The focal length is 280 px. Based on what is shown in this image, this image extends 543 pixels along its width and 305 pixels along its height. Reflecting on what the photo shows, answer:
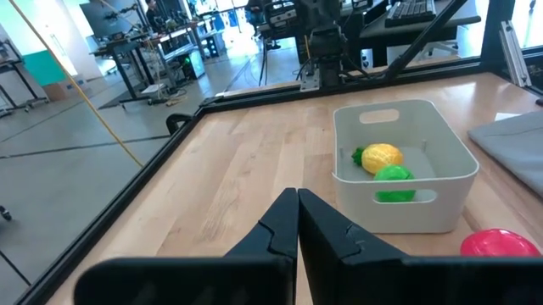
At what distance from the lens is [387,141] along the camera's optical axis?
441mm

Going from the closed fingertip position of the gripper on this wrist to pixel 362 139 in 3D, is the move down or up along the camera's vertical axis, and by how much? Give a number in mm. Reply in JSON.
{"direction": "up", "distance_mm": 45}

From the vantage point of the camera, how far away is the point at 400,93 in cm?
62.8

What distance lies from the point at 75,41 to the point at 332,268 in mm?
6192

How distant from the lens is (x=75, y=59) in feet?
15.806

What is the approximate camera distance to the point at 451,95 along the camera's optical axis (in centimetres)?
56.8

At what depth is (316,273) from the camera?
0.078 metres

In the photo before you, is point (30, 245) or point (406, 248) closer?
point (406, 248)

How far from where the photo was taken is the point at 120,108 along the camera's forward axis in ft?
14.045

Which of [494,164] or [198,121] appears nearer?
[494,164]

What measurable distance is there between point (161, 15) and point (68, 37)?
2.033 m

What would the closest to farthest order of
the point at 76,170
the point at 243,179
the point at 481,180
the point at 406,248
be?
the point at 406,248
the point at 481,180
the point at 243,179
the point at 76,170

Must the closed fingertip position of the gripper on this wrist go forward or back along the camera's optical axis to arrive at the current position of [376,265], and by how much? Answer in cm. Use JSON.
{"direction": "back", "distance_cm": 6.6}

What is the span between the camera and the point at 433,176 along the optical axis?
36.6 cm

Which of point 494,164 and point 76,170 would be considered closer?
point 494,164

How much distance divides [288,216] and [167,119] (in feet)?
2.349

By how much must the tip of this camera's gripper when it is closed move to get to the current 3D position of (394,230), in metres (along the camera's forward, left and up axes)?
(0.191, -0.122, -0.064)

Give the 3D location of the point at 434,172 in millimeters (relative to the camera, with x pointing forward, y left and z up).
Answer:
(369, -218, -23)

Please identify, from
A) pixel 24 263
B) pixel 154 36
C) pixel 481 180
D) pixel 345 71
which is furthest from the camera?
pixel 154 36

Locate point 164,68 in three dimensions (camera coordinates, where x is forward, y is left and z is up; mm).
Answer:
(4216, 1690, 1343)

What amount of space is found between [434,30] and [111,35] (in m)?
4.220

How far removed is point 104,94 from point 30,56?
4.202 feet

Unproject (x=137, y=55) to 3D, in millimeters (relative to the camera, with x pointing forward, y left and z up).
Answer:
(4149, 2081, 1519)

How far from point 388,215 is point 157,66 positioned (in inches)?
178.86

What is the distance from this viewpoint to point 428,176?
368 mm

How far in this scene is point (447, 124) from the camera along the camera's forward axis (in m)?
0.324

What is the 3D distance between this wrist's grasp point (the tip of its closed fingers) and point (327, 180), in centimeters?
31.4
